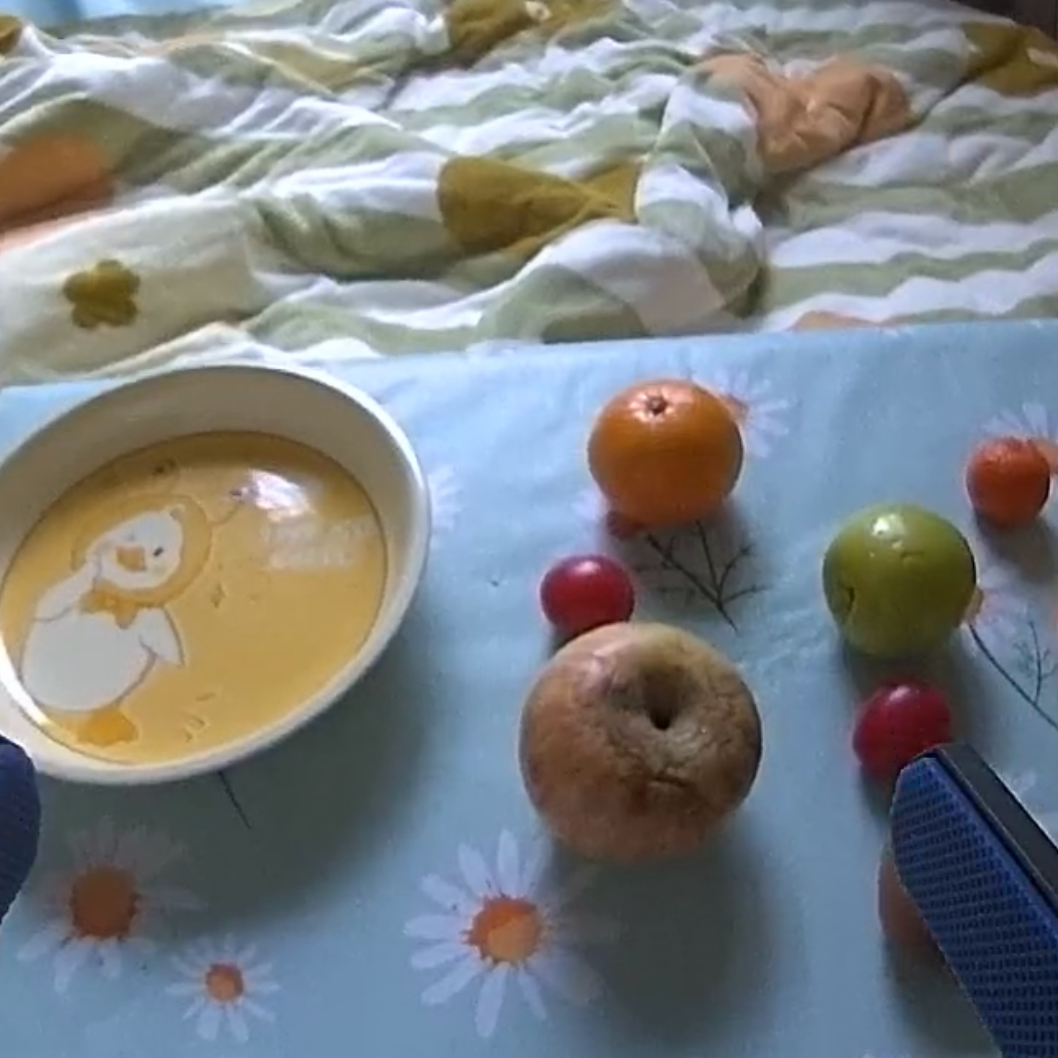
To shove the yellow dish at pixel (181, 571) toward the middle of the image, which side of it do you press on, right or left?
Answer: left
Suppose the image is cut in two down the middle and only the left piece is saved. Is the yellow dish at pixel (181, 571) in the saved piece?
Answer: yes
